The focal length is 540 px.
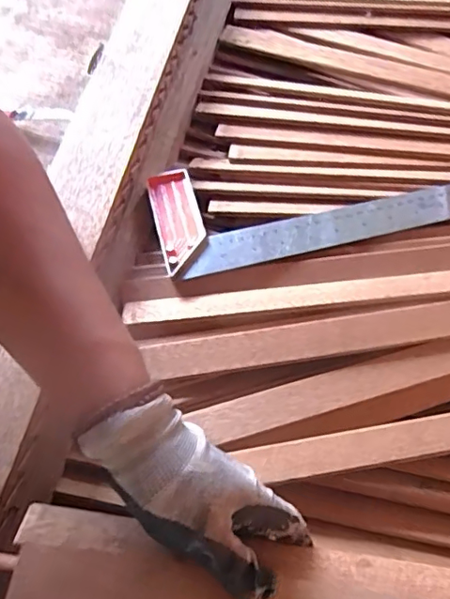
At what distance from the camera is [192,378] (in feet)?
1.39

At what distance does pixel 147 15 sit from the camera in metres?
0.61

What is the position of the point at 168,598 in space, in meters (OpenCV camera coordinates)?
(-0.034, 0.182, 0.310)

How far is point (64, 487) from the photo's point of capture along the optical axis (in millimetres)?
398

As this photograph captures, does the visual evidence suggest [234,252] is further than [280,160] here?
No

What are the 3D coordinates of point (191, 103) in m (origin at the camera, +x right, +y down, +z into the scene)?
(-0.032, -0.201, 0.614)

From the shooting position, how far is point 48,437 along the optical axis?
40.4 cm

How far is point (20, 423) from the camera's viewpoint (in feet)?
1.25

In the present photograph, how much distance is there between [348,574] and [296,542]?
0.04 metres

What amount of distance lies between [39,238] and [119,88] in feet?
0.92

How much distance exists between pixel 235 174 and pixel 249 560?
14.67 inches

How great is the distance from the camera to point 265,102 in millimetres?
604

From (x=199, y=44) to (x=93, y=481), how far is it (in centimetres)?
49.3

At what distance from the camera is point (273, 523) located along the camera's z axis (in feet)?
1.08

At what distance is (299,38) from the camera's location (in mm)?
656

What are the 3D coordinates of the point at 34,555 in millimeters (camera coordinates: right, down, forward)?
(-113, 155, 317)

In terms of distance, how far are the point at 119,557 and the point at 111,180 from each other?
315 mm

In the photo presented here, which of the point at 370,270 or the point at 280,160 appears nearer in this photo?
the point at 370,270

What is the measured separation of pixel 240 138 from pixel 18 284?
0.33m

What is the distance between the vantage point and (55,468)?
40.1cm
